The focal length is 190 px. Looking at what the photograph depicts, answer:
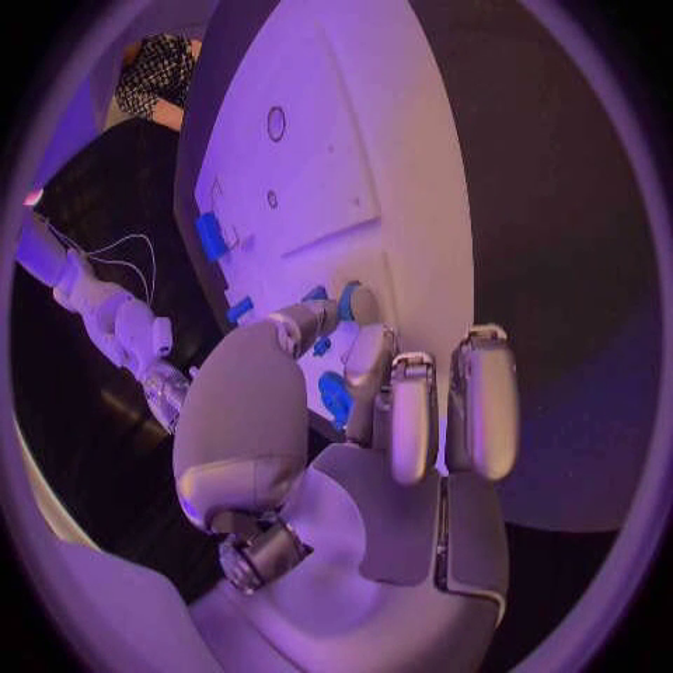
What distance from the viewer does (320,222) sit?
12.4 centimetres

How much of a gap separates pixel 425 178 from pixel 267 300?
21.0 cm

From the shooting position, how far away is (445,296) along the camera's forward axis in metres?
0.10

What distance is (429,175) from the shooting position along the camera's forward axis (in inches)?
3.05

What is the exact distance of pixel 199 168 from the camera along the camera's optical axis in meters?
0.21

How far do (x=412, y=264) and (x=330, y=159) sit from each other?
73mm

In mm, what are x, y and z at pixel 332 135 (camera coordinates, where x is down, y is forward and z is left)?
(-96, 89, 4)

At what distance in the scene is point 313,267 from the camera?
0.15 meters

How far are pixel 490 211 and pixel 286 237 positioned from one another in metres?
0.15

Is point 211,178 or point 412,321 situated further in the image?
point 211,178

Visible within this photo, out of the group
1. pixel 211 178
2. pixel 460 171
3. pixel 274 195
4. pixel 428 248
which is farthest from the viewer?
pixel 211 178

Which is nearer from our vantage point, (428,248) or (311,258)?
(428,248)

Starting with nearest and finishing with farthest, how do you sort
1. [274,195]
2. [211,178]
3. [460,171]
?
1. [460,171]
2. [274,195]
3. [211,178]

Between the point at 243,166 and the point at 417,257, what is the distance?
173 mm

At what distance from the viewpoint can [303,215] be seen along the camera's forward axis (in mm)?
129

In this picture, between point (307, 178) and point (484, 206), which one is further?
point (307, 178)

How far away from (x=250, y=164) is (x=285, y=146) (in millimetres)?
53

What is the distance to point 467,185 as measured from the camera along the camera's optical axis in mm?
69

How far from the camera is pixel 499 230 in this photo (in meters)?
0.07

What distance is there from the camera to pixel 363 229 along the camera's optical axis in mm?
113

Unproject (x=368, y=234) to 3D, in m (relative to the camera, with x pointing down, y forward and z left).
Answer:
(-0.052, 0.114, -0.018)

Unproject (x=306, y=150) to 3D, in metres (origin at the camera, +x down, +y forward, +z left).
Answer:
(-0.099, 0.102, 0.022)
